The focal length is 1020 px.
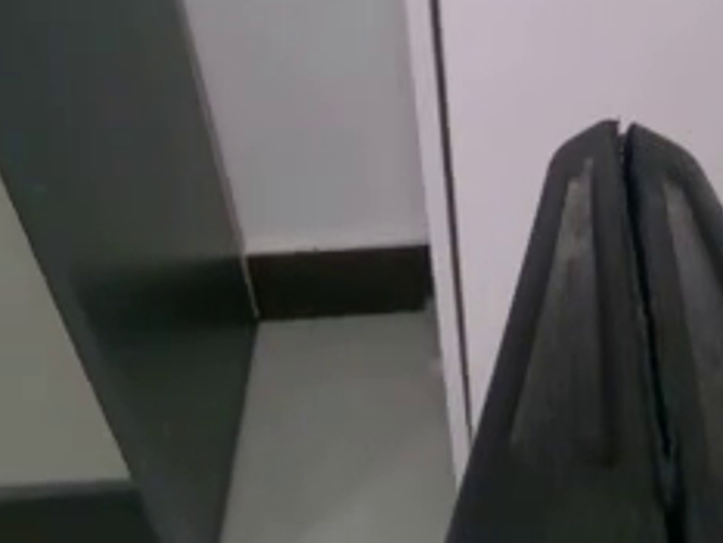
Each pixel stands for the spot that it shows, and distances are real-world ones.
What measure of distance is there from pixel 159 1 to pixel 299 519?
0.33 m

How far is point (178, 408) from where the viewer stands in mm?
593

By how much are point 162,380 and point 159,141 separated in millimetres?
130

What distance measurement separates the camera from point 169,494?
1.884 feet

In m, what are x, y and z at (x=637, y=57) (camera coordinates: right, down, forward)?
(0.102, -0.079, 0.362)

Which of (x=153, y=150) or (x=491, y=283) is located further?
(x=153, y=150)

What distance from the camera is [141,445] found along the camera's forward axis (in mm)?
538

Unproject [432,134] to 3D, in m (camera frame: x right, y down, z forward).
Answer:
(0.029, -0.054, 0.399)

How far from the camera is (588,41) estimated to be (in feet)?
1.18

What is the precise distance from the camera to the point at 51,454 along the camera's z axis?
21.04 inches

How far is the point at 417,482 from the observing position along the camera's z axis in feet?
2.21

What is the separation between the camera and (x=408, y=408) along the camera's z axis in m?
0.71

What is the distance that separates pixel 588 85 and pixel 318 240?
396 millimetres

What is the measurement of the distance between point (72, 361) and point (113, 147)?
10.3 cm

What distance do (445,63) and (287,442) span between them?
1.297 feet

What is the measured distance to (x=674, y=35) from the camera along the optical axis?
1.162 feet

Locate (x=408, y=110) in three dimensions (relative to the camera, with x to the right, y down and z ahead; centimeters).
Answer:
(3.2, -10.6, 67.0)

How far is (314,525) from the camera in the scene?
66.1cm

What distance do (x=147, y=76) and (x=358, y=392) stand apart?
0.903 feet
